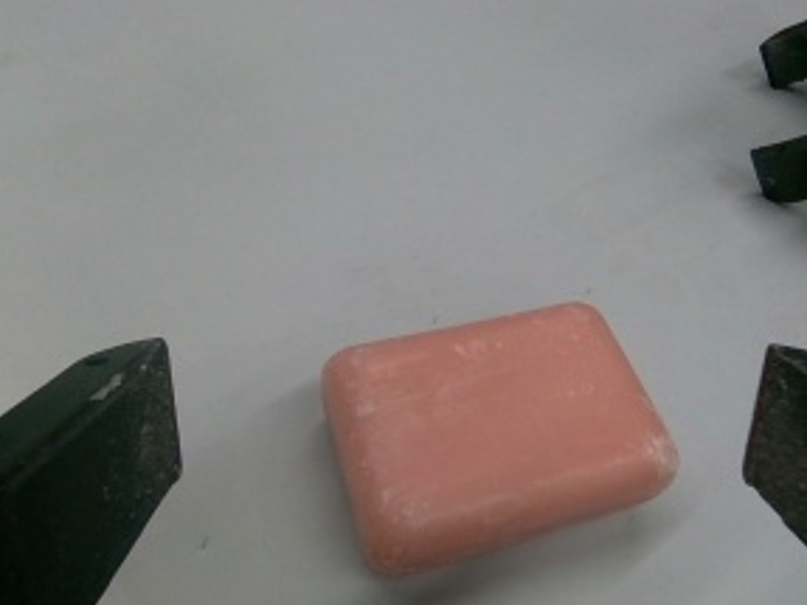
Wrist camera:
Input: Not the length, the width: how wide is the pink soap bar? A rough figure will do. Write numbers in words.
Output: five centimetres
Input: Can you estimate how long the pink soap bar is? A rough figure will do. Write numbers in words.
Output: eight centimetres
